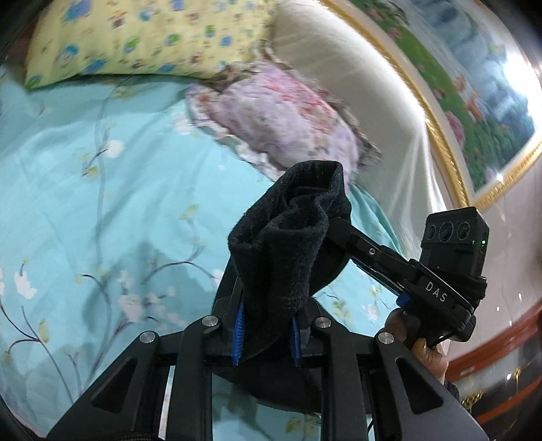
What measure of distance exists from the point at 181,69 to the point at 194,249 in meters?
0.319

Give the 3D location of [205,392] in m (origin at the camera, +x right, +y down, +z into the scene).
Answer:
(-0.019, 0.050, 0.048)

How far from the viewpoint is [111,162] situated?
0.184 m

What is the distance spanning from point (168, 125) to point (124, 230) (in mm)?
179

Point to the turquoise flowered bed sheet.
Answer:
(84, 203)

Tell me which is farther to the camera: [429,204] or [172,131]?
[429,204]

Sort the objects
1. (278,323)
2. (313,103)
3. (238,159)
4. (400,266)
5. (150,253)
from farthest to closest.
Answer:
(313,103) > (238,159) > (150,253) > (400,266) > (278,323)

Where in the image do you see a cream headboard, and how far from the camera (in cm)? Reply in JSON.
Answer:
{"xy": [355, 68], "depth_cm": 38.0}

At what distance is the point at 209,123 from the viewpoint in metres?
0.340

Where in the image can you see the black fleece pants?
(287,230)

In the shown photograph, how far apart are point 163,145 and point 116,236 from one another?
5.92 inches

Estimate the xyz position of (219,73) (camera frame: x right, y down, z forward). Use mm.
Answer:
(-98, -319, 338)

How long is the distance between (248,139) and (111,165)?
27.3 centimetres

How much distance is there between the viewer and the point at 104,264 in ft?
0.476

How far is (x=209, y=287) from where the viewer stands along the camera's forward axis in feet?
0.716

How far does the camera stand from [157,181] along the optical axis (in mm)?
227

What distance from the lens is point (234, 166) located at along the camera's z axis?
0.347 m

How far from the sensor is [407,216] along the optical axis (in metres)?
0.627

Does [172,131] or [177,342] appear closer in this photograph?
[177,342]

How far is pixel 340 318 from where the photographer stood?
0.352 metres
